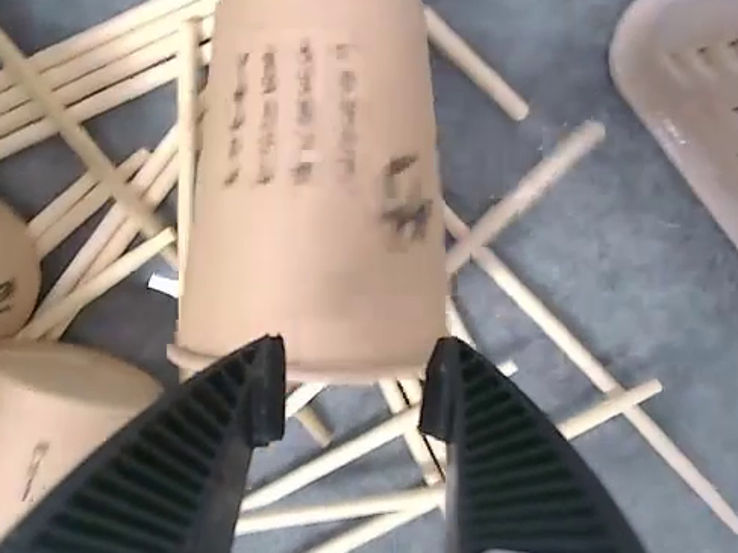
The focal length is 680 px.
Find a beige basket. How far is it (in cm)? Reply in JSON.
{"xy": [709, 50], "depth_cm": 15.0}
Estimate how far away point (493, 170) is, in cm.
21.2
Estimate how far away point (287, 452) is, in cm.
23.5
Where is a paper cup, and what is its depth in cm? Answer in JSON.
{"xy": [315, 243], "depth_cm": 15.2}
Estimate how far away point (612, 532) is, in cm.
8.4
